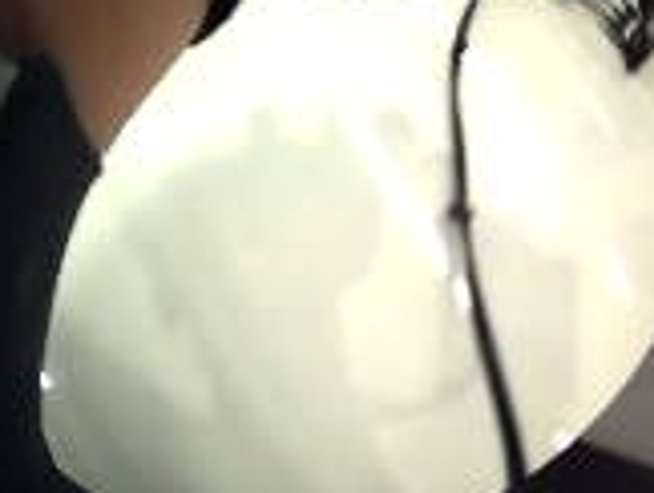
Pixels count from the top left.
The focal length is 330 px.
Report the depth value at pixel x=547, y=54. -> 19.8 centimeters
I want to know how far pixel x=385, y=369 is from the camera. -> 14.1 centimeters
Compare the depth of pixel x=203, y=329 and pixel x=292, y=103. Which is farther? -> Pixel x=292, y=103
